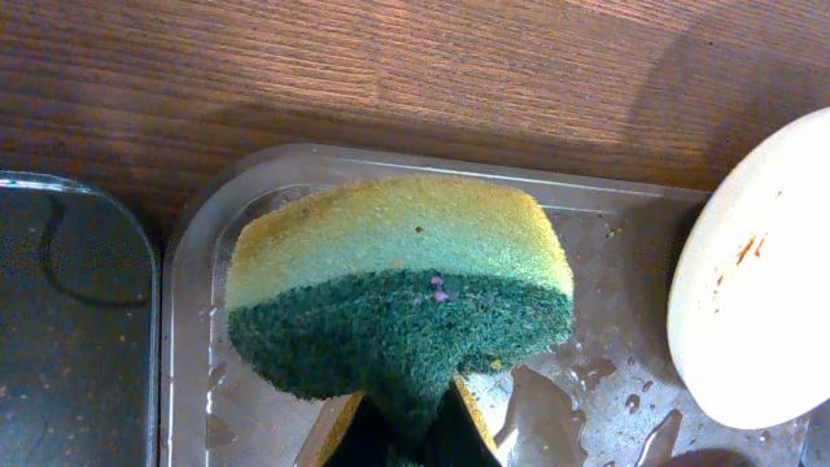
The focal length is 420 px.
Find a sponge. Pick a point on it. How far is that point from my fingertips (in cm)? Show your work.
Where the fingertips would meet: at (412, 383), depth ~ 9.5 cm
Sponge: at (398, 286), depth ~ 6.4 cm
Ahead = object depth - fingertip depth = 6.4 - 9.5 = -3.1 cm
Right of the fingertips ~ -0.2 cm
Down from the fingertips ~ -2.6 cm
Straight-line distance = sqrt(ahead**2 + right**2 + down**2) = sqrt((-3.1)**2 + (-0.2)**2 + (-2.6)**2) = 4.1 cm
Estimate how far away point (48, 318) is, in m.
0.14
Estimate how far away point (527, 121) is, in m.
0.19
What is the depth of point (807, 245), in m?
0.25
